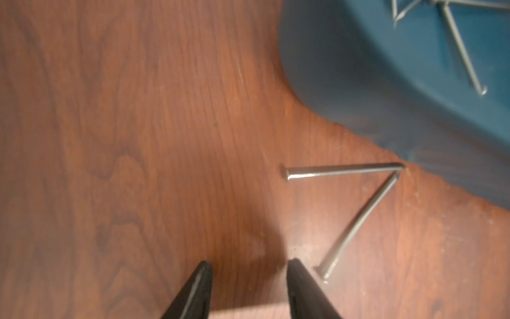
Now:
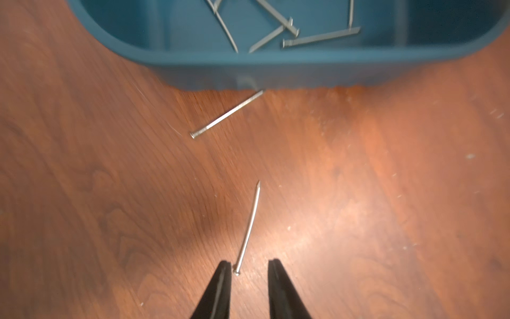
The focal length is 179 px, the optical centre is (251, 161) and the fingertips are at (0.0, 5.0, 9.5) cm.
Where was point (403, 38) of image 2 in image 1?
out of view
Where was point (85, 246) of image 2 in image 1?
[61, 258]
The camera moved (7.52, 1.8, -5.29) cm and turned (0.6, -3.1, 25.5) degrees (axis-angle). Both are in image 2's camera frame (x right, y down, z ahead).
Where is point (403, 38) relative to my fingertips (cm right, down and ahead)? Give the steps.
In image 1: out of view, so can't triangulate
Depth by eye ≈ 15.4 cm
Right of the camera ≈ 13.1 cm
Down from the camera ≈ -10.0 cm
From the fingertips = (right, down, depth) − fingertips = (13.1, -10.0, 15.4) − (0.0, 5.0, 9.5) = (13.1, -15.0, 5.9) cm
Between the fingers? no
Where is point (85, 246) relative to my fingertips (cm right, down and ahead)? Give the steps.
In image 1: (61, 258)
Lens distortion: small
Corrected for the turn = (61, 258) rotated by (-0.6, 3.1, -25.5) degrees = (136, 324)
Disparity in y = 324 − 246 = 78 px
Pixels from centre = 324 − 161 = 163 px
Depth = (focal length × move down − pixels from centre × move ahead) / disparity = (179 × 1.8 − 163 × (-5.29)) / 78 = (322.2 − (-862.27)) / 78 = 1184.47 / 78 = 15.2 cm
Right of the camera ≈ -14.2 cm
Down from the camera ≈ 6.8 cm
From the fingertips = (right, down, depth) − fingertips = (-14.2, 6.8, 15.2) − (0.0, 5.0, 9.5) = (-14.2, 1.8, 5.7) cm
Between the fingers? no
